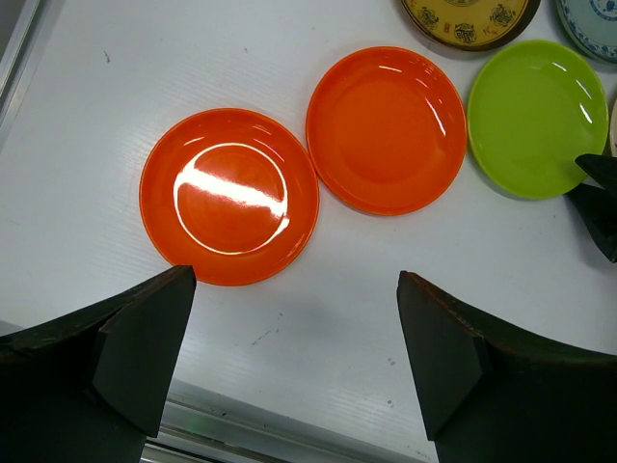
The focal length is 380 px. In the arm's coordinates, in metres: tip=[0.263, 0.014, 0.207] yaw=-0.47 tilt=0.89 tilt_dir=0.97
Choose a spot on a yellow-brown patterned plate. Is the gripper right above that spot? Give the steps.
Yellow-brown patterned plate: at (464, 24)
Going straight down, the gripper lands at: (267, 253)
Offset right in the image ≈ 0.184 m
Offset up in the image ≈ 0.218 m
Image right, in the arm's axes = (cos(yaw), sin(yaw)) = (cos(-0.47), sin(-0.47)) = (0.892, -0.453)
Image up, in the arm's axes = (-sin(yaw), cos(yaw)) = (0.453, 0.892)
Move = offset right × image right + offset up × image up = 0.184 × (0.892, -0.453) + 0.218 × (0.453, 0.892) = (0.263, 0.111) m
Target = tip + move = (0.263, 0.014) + (0.263, 0.111) = (0.526, 0.125) m
Distance to move = √(0.263² + 0.111²) = 0.285 m
Lined up (within 0.02 m)? 0.285 ≥ 0.02, so no
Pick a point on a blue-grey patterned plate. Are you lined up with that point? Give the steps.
Blue-grey patterned plate: at (590, 19)
Going straight down, the gripper lands at: (267, 253)
Offset right in the image ≈ 0.321 m
Offset up in the image ≈ 0.235 m
Image right, in the arm's axes = (cos(yaw), sin(yaw)) = (cos(-0.47), sin(-0.47)) = (0.892, -0.453)
Image up, in the arm's axes = (-sin(yaw), cos(yaw)) = (0.453, 0.892)
Move = offset right × image right + offset up × image up = 0.321 × (0.892, -0.453) + 0.235 × (0.453, 0.892) = (0.393, 0.064) m
Target = tip + move = (0.263, 0.014) + (0.393, 0.064) = (0.656, 0.078) m
Distance to move = √(0.393² + 0.064²) = 0.398 m
Lined up (within 0.02 m)? 0.398 ≥ 0.02, so no
